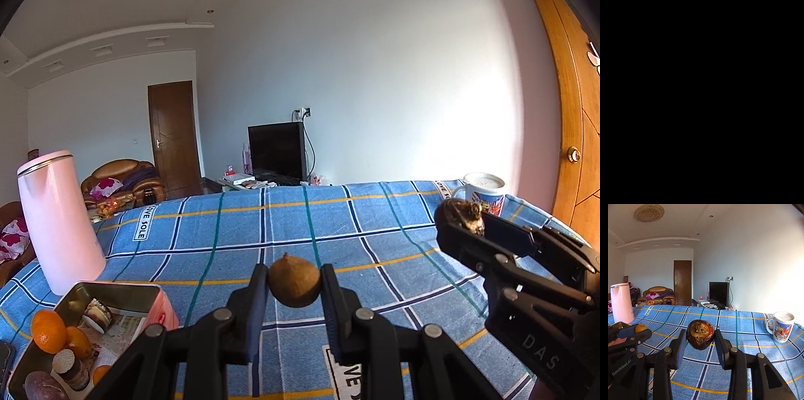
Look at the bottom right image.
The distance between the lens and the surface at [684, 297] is 451 centimeters.
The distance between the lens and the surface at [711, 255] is 243 centimeters.
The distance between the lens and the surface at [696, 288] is 392 centimeters.
